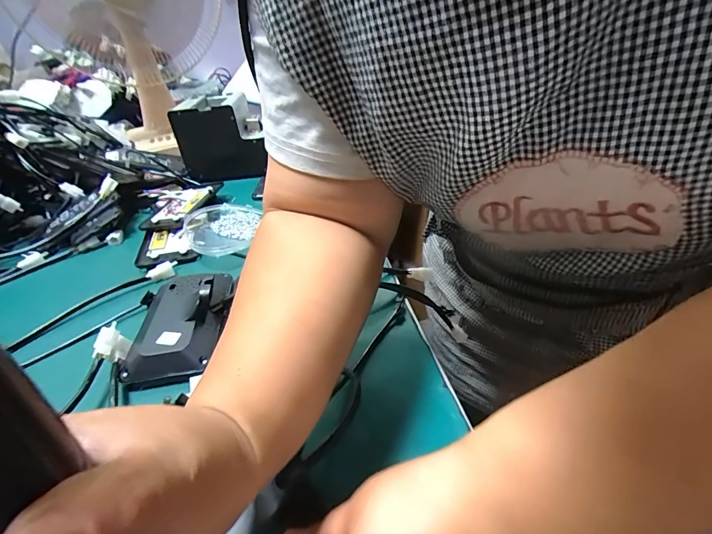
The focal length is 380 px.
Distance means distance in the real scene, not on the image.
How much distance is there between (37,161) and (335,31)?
0.73 meters

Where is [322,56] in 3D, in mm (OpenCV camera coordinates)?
(-20, -125, 222)

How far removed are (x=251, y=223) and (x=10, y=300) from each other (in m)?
0.35

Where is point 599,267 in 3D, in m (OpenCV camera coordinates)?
(0.175, 0.000, 0.270)

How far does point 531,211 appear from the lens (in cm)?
24.0

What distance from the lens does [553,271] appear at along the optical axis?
0.30 m

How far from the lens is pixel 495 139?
198 millimetres

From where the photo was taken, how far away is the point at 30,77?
0.94 meters

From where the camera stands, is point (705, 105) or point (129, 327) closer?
point (705, 105)

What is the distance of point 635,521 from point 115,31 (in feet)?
4.91

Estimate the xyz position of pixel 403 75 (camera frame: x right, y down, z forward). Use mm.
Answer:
(25, -100, 195)

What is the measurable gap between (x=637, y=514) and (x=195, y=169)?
2.726 feet

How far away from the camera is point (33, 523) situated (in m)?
0.09

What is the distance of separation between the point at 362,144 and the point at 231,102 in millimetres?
595

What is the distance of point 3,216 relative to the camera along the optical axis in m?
0.63

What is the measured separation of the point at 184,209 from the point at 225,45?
3.192 feet

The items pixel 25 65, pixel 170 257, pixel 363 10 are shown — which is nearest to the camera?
pixel 363 10

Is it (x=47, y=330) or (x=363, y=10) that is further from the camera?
(x=47, y=330)

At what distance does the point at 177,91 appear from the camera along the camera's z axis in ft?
4.00

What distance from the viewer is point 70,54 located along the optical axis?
2.966ft

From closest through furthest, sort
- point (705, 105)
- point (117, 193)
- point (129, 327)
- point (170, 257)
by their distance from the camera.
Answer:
point (705, 105) < point (129, 327) < point (170, 257) < point (117, 193)

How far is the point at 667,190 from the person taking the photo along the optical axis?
18.8cm

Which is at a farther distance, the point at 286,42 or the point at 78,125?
the point at 78,125
